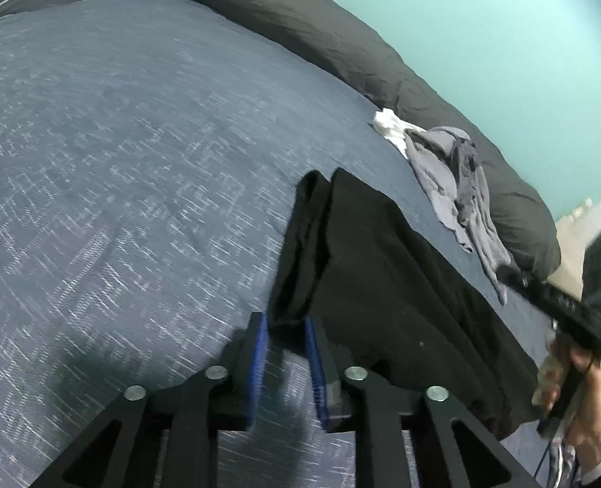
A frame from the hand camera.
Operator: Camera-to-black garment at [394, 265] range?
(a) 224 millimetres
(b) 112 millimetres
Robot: a
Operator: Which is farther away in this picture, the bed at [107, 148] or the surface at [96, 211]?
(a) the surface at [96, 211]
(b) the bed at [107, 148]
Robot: b
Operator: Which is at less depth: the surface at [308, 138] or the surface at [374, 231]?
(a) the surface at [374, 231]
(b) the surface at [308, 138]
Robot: a
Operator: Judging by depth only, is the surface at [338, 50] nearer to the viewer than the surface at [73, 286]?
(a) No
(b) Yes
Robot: a
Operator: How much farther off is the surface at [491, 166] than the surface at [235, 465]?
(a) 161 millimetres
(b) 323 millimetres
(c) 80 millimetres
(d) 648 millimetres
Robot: d
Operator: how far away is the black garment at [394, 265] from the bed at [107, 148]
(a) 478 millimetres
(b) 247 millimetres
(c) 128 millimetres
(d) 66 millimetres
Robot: b
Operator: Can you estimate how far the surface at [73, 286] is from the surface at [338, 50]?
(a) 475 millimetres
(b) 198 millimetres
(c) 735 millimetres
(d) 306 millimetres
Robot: c
